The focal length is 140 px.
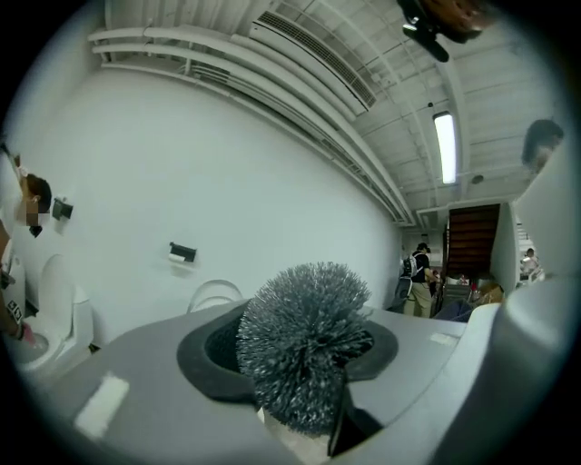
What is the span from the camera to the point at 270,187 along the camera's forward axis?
1154 mm

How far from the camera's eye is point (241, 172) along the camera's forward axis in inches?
39.90

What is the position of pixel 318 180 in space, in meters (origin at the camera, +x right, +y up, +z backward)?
(0.305, 0.582, -1.480)

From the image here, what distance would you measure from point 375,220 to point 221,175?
249.7 centimetres

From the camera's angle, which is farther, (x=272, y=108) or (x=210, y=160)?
(x=272, y=108)

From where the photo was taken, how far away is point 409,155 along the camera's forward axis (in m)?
1.438

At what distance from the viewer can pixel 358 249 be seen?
188.1 cm

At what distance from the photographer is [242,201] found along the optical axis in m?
1.016

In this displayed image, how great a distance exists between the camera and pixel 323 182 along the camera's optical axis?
152.9 cm

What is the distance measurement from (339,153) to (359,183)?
665mm

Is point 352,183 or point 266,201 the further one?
point 352,183

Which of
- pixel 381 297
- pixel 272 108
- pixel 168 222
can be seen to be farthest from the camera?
pixel 381 297

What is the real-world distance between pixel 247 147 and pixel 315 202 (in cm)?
85.6

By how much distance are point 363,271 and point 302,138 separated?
203.0cm

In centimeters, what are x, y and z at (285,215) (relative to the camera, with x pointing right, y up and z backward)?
(-5.1, 14.3, -122.3)

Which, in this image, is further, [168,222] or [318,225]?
[318,225]

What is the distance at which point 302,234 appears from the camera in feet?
4.323

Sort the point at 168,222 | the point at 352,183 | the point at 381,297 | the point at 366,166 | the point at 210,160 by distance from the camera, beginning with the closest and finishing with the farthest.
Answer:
the point at 168,222 < the point at 210,160 < the point at 366,166 < the point at 352,183 < the point at 381,297

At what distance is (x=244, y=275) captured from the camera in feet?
3.271

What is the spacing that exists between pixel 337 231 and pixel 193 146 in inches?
64.94

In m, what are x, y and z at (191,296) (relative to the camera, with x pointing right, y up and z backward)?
(-0.691, -0.450, -0.770)

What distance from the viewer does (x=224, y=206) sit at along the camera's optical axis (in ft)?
3.077

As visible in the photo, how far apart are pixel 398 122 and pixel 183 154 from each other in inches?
84.02
